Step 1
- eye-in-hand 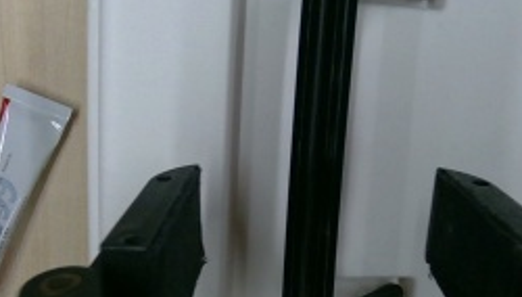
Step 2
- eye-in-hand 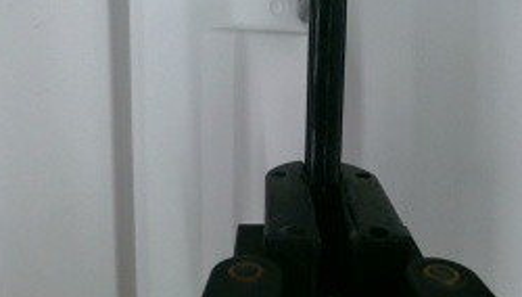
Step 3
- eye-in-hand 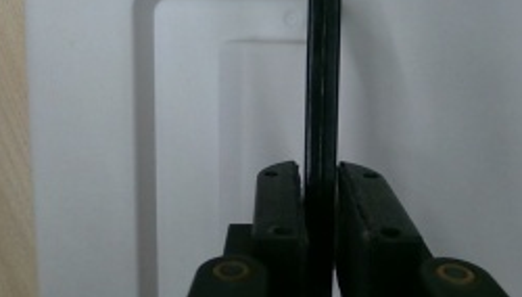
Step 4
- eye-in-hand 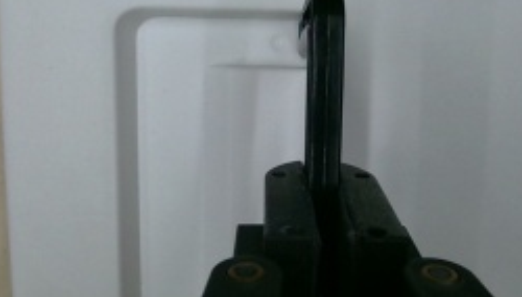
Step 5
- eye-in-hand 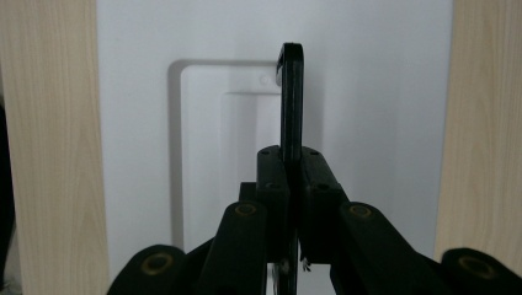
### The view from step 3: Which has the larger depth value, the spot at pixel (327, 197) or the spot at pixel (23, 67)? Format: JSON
{"estimate": "spot at pixel (23, 67)"}

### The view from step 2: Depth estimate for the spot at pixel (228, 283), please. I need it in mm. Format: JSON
{"estimate_mm": 70}

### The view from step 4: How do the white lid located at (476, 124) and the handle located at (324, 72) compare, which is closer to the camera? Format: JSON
{"estimate": "handle"}

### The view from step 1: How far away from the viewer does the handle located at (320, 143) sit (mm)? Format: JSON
{"estimate_mm": 89}

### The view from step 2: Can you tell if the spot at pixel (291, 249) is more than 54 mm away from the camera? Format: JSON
{"estimate": true}

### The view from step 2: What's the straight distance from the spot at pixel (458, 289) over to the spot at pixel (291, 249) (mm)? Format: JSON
{"estimate_mm": 27}

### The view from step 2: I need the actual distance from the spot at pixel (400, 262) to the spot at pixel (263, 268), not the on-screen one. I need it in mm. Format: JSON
{"estimate_mm": 24}

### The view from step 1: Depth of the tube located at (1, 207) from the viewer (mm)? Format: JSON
{"estimate_mm": 239}

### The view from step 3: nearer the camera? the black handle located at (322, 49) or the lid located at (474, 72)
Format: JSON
{"estimate": "black handle"}

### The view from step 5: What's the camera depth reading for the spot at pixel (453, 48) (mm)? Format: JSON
{"estimate_mm": 283}

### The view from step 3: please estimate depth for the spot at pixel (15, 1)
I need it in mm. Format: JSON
{"estimate_mm": 160}

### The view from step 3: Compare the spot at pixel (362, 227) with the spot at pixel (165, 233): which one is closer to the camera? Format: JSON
{"estimate": "spot at pixel (362, 227)"}

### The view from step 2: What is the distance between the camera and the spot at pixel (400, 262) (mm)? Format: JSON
{"estimate_mm": 77}

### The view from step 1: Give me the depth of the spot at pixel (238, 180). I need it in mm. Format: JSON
{"estimate_mm": 127}

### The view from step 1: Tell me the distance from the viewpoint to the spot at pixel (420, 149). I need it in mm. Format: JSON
{"estimate_mm": 134}

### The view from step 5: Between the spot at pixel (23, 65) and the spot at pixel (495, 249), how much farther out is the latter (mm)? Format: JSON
{"estimate_mm": 60}

